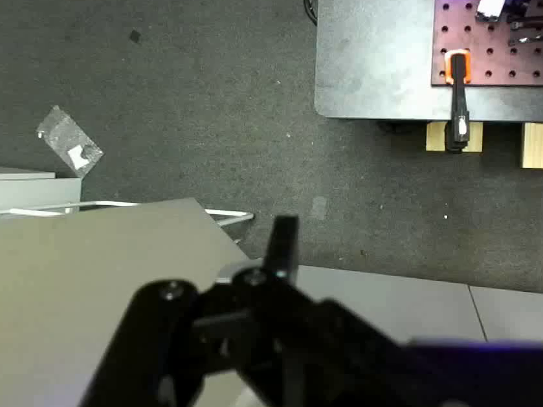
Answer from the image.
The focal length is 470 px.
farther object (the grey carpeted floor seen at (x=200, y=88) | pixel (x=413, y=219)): The grey carpeted floor seen at (x=200, y=88).
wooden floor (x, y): No wooden floor visible.
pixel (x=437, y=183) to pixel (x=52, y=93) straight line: 1.48 meters.
